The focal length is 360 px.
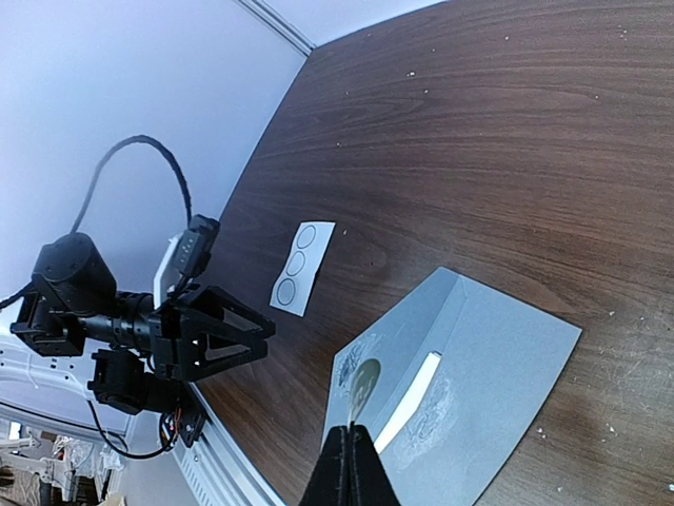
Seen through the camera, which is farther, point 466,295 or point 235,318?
point 235,318

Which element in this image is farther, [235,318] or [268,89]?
[268,89]

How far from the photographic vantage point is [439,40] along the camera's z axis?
424 millimetres

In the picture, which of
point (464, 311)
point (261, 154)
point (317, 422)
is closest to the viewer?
point (464, 311)

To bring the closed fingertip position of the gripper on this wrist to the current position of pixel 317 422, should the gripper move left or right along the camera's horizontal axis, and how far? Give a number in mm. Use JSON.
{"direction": "left", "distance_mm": 25}

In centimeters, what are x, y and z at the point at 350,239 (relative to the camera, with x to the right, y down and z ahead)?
(0.9, -1.2, 38.9)

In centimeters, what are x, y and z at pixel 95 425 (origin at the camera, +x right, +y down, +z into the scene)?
(-54.2, 38.4, 59.0)

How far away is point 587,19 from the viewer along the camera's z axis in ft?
0.88

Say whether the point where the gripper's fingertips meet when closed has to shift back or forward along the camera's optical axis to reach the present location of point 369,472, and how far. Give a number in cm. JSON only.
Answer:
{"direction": "back", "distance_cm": 2.5}

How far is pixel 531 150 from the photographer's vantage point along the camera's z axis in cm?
27.5

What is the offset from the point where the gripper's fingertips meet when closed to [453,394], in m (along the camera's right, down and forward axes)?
(0.080, 0.051, 0.148)

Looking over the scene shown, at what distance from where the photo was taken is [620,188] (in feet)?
0.68

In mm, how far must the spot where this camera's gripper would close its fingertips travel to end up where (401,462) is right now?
191

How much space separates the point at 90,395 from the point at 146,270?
0.984 ft

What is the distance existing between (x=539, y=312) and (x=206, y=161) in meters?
0.66

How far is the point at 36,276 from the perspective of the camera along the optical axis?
235mm

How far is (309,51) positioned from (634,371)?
86.3cm

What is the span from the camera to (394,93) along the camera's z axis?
443mm

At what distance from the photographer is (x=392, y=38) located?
514 mm

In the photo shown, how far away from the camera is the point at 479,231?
0.28 meters

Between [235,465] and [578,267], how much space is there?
415mm

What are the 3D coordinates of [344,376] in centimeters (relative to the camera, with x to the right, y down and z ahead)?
(0.3, 10.6, 28.9)

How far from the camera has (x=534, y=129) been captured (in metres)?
0.28

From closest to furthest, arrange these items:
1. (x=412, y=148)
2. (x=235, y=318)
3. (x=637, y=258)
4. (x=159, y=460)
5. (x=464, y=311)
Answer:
1. (x=637, y=258)
2. (x=464, y=311)
3. (x=235, y=318)
4. (x=412, y=148)
5. (x=159, y=460)

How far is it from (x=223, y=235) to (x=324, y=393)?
393 mm

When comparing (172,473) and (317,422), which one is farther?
(172,473)

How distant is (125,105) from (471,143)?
608 mm
